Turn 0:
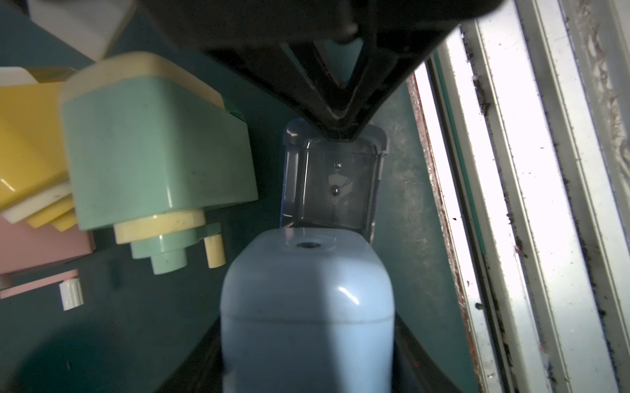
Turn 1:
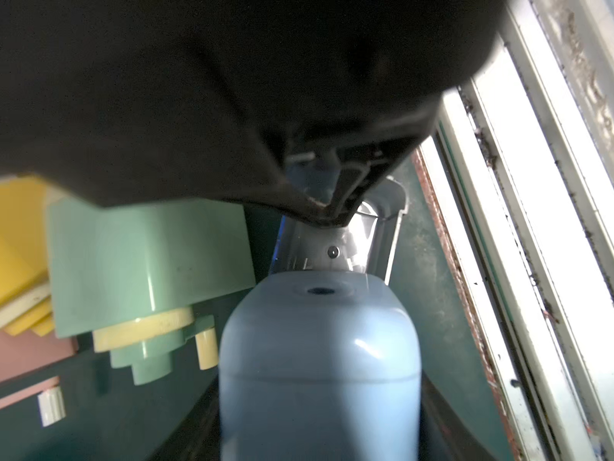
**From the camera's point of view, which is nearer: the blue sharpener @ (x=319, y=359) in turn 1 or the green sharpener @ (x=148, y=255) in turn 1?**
the blue sharpener

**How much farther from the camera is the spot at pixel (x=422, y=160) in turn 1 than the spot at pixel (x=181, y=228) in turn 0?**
2 in

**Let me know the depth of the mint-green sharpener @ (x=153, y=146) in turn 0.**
approximately 3 in

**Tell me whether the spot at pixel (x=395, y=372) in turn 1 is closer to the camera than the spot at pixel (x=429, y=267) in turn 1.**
yes

